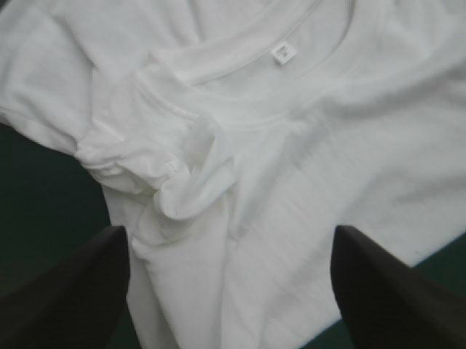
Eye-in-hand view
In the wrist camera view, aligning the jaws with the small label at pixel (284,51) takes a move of four centimetres to the right and five centimetres up.
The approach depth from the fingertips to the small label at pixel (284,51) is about eighteen centimetres.
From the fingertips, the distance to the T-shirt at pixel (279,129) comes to sixteen centimetres.
